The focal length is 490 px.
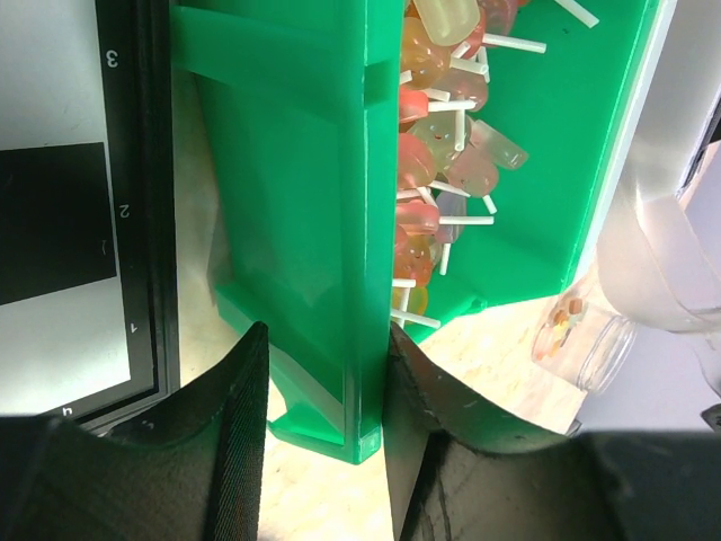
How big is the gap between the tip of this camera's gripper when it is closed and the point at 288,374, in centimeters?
1.9

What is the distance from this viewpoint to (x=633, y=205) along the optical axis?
267 millimetres

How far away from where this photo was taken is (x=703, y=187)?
757mm

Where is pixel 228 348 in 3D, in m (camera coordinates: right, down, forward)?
(-0.053, 0.032, 0.193)

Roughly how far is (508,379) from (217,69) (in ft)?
1.473

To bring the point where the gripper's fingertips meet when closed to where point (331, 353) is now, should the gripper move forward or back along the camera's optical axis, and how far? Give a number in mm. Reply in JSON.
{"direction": "back", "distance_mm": 22}

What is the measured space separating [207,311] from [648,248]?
22.5 centimetres

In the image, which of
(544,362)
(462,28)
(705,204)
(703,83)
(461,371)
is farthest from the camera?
(705,204)

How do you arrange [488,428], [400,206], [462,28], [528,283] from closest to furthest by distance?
1. [488,428]
2. [462,28]
3. [400,206]
4. [528,283]

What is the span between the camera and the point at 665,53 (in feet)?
0.799

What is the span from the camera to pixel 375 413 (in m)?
0.132

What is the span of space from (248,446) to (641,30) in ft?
0.522

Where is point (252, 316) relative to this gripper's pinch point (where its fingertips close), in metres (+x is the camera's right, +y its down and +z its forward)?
(-0.025, -0.004, 0.008)

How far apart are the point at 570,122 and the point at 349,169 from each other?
0.115 meters

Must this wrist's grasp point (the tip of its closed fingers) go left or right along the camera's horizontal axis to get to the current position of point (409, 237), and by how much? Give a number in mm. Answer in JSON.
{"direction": "right", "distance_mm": 29}

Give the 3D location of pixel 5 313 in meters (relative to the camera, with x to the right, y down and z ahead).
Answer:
(-0.082, 0.010, 0.106)

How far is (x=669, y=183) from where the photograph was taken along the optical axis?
0.266m

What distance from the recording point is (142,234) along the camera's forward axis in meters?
0.123

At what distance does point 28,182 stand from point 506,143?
15.1cm

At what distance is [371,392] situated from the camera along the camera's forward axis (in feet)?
0.414

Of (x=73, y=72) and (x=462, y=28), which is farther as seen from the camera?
(x=462, y=28)

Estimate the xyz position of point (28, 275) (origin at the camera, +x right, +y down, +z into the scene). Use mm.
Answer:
(-76, 1, 106)

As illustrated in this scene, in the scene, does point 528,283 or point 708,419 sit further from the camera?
point 708,419

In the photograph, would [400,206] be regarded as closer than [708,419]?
Yes

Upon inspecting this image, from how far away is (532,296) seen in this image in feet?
0.706

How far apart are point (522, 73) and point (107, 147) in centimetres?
13.9

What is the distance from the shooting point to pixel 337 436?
140 millimetres
